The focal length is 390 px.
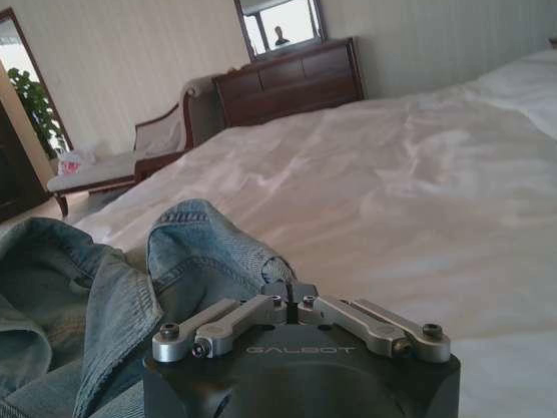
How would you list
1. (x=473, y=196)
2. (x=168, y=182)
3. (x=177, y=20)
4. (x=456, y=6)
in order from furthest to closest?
(x=177, y=20), (x=456, y=6), (x=168, y=182), (x=473, y=196)

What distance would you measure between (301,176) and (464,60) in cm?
297.1

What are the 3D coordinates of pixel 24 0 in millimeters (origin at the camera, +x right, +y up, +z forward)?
(-2560, 2103, 3798)

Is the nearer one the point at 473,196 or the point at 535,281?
the point at 535,281

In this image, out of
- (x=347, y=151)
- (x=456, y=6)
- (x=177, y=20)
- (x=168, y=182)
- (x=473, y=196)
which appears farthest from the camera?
(x=177, y=20)

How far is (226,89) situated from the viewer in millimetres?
3220

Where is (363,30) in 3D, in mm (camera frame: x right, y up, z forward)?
(704, 1488, 3238)

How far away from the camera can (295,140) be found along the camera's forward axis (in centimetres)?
121.4

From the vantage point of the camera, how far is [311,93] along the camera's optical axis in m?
3.073

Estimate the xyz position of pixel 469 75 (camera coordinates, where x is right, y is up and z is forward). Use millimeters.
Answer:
(1546, 1082, 3175)

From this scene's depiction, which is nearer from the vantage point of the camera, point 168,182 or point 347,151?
point 347,151

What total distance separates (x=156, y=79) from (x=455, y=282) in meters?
3.942

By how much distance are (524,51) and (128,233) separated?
11.049 feet

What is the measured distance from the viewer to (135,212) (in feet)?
3.081

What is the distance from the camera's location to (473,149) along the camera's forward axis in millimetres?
694

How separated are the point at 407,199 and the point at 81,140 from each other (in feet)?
14.678

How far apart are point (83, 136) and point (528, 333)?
4.717 metres

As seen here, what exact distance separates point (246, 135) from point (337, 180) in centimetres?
86.1

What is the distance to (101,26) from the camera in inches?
147.04

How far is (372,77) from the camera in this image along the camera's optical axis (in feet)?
11.071

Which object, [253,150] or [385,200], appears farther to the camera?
[253,150]

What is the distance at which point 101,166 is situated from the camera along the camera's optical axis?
11.810 ft

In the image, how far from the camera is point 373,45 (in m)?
3.267
